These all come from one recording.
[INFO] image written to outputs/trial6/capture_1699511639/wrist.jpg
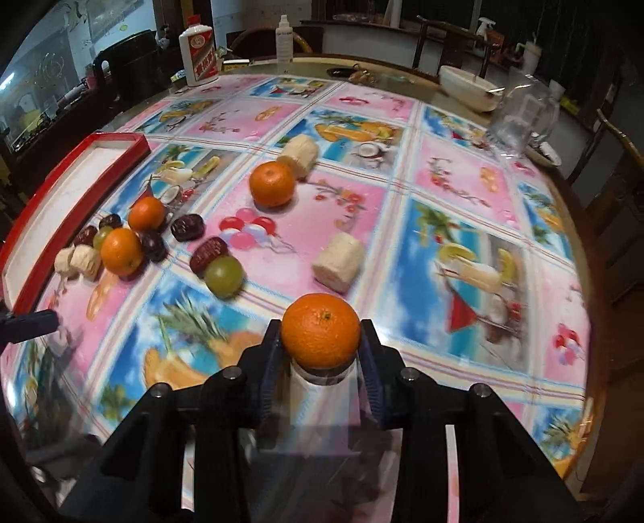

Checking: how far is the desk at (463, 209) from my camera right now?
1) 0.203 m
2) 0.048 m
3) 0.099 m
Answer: 1)
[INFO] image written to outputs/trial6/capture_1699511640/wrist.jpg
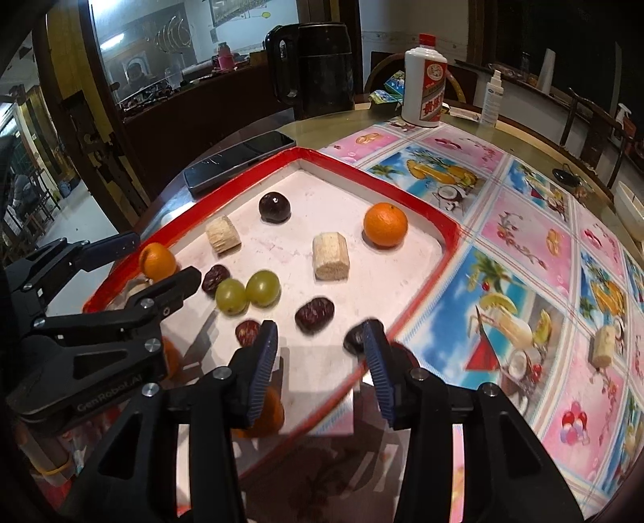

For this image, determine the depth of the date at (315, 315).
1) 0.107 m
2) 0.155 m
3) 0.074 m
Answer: 2)
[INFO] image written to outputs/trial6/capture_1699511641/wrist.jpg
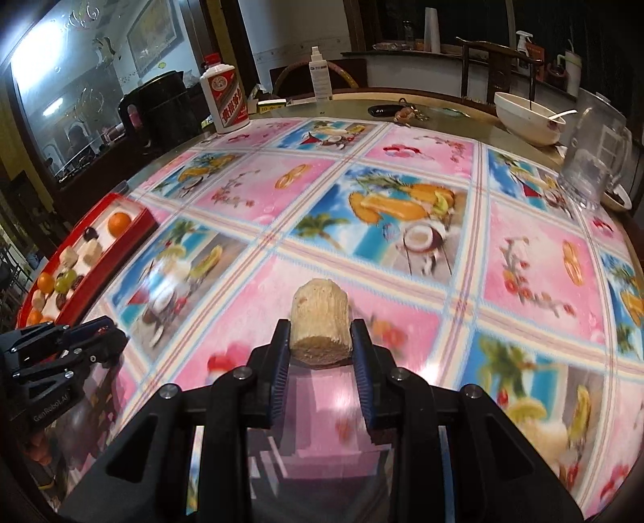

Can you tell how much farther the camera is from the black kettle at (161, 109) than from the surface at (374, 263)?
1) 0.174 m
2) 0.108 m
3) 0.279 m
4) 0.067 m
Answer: 3)
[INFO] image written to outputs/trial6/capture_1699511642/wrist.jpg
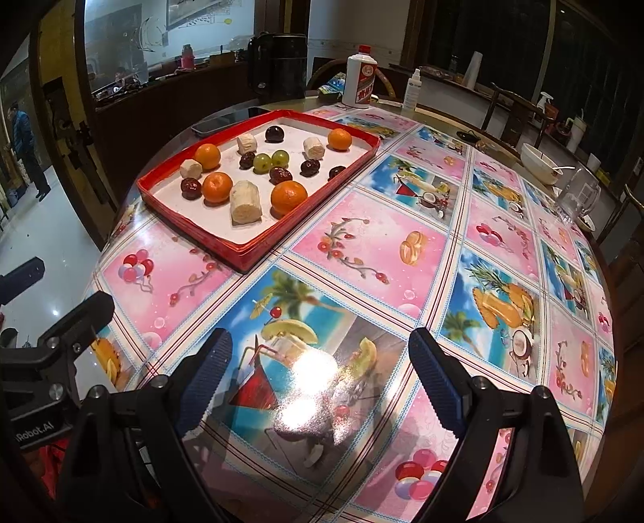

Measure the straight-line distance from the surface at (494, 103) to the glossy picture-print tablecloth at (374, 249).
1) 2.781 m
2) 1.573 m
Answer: 2)
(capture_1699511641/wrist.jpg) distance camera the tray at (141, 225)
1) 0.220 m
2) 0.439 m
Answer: 1)
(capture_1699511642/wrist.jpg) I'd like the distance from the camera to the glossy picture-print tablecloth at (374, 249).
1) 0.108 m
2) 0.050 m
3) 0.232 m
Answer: 3)
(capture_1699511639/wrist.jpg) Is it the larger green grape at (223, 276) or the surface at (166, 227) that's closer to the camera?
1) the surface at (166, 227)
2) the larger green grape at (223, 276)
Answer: 2)
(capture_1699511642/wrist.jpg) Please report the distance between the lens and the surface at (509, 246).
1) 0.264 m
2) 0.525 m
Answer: 1)
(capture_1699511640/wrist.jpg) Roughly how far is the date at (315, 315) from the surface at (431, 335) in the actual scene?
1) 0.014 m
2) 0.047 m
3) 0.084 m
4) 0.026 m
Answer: 3)
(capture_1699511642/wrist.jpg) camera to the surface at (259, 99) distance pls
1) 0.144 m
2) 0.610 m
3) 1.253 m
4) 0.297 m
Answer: 2)
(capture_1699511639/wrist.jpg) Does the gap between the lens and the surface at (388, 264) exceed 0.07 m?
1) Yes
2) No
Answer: 1)
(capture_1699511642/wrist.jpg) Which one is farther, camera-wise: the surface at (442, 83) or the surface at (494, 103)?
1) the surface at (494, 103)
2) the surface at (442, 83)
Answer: 2)
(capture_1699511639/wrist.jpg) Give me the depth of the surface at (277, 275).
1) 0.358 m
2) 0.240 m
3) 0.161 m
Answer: 3)
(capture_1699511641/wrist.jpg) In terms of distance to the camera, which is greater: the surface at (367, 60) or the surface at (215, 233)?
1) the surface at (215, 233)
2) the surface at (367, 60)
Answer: 2)
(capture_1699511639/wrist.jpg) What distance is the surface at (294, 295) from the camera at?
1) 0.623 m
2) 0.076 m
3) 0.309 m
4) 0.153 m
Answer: 4)
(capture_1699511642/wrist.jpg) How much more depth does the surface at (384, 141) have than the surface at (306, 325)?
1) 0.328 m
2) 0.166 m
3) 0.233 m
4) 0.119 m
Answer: 3)
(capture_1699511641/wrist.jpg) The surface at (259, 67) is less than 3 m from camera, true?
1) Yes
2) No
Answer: 1)
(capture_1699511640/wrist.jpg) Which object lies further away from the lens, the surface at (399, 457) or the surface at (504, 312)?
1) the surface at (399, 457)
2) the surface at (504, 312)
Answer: 2)
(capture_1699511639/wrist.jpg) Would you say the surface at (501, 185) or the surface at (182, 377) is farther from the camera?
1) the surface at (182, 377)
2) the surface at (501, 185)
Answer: 2)
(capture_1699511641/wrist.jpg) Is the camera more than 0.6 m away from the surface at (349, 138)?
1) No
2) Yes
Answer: 1)
